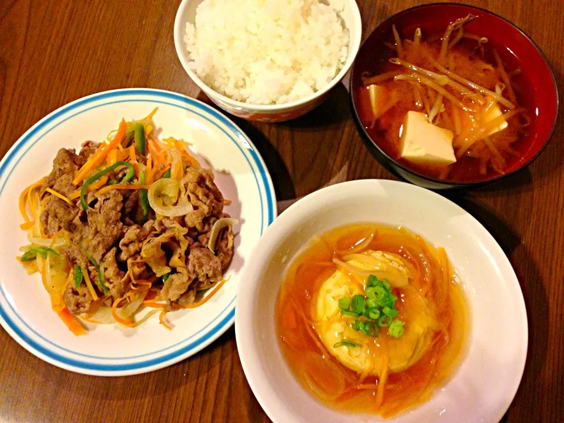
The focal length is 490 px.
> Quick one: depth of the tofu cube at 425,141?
approximately 27 cm
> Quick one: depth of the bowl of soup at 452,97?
approximately 28 cm
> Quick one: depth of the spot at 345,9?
approximately 29 cm
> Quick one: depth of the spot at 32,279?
approximately 32 cm
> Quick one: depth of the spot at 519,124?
approximately 28 cm
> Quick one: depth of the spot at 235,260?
approximately 32 cm
